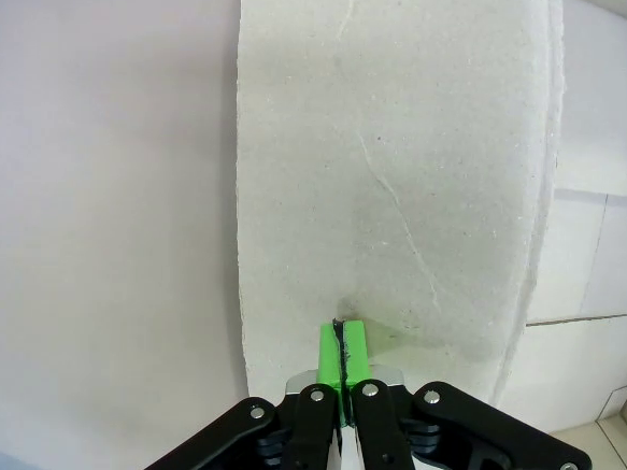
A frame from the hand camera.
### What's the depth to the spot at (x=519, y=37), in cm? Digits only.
11.8

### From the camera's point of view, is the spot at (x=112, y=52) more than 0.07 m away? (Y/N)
Y

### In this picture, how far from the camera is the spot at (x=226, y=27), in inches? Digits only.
6.9

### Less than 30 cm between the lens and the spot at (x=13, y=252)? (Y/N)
Y

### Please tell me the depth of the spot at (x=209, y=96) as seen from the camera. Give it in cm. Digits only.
18.6

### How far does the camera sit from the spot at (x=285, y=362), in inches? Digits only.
6.9

